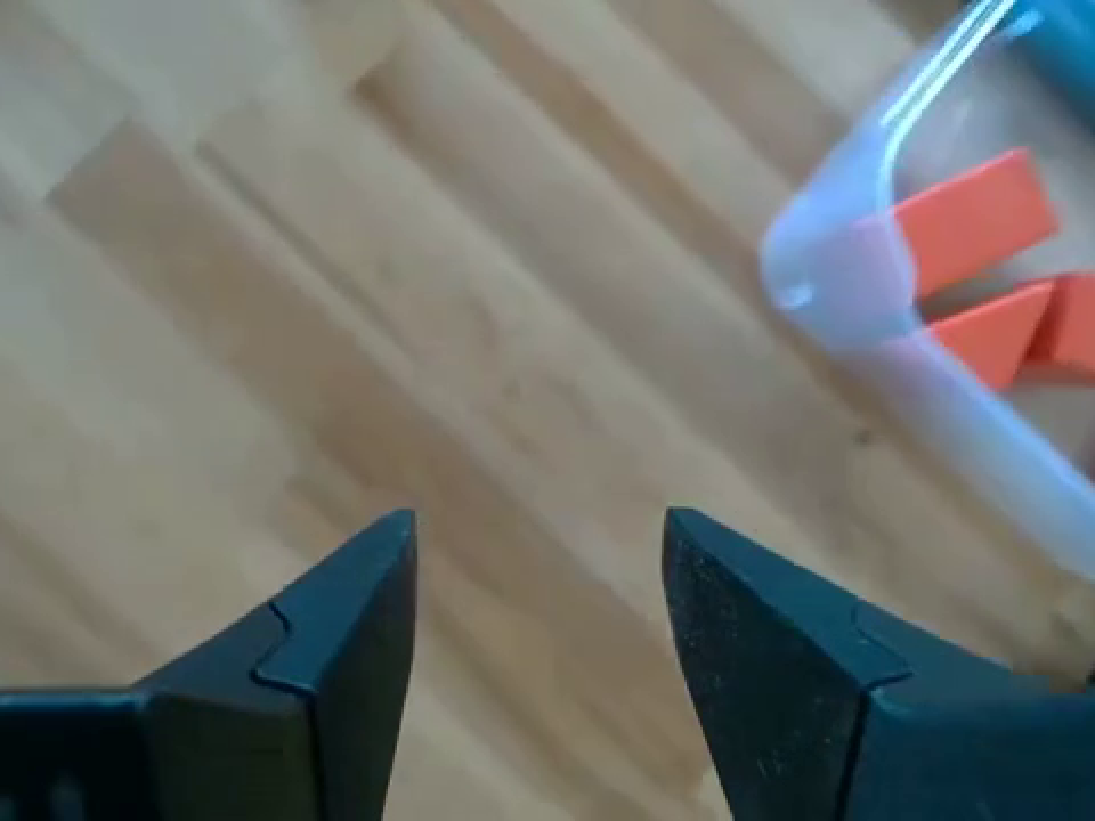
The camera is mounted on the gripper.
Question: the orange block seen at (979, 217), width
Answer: 3.0 centimeters

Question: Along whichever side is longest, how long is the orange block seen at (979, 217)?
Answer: 4.8 centimeters

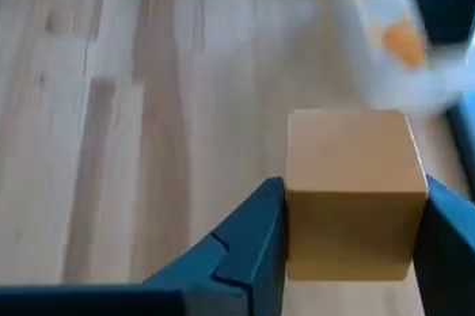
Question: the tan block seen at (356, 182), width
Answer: 2.9 centimeters

